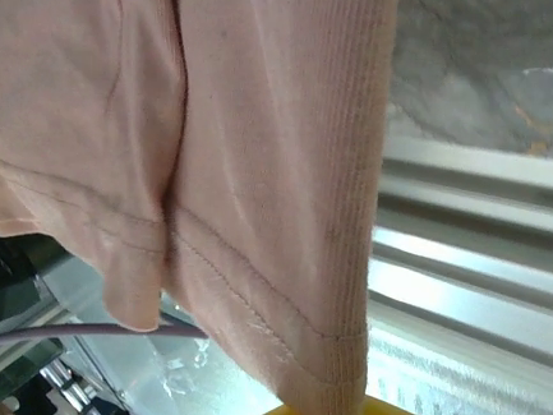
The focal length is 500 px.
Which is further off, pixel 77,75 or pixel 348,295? Pixel 77,75
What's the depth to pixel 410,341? About 221 mm
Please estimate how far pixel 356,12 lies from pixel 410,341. About 184 mm
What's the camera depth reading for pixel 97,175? About 163 mm
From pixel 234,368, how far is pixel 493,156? About 314 mm
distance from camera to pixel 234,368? About 404 mm
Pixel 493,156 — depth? About 143 mm
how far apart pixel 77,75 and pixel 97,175 About 33 mm
